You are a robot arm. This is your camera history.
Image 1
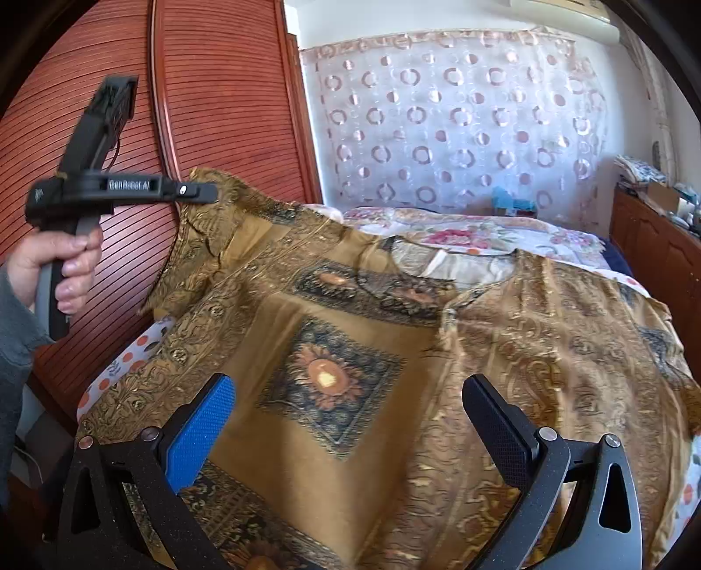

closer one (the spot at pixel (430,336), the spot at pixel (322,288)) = The spot at pixel (430,336)
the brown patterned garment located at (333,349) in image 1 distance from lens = 9 inches
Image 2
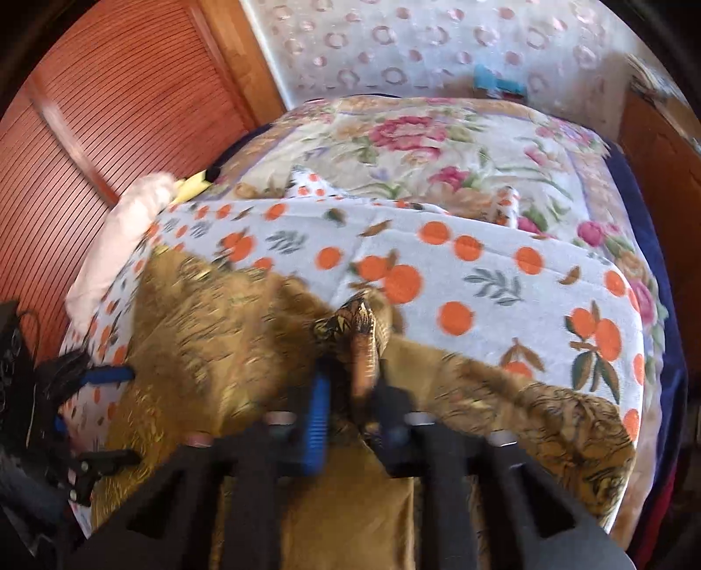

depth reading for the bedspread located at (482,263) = 5 inches
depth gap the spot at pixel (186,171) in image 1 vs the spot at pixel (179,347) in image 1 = 17 inches
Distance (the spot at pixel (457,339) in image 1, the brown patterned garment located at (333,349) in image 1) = 4 inches
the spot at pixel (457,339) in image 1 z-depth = 9 inches
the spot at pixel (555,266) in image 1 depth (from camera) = 11 inches
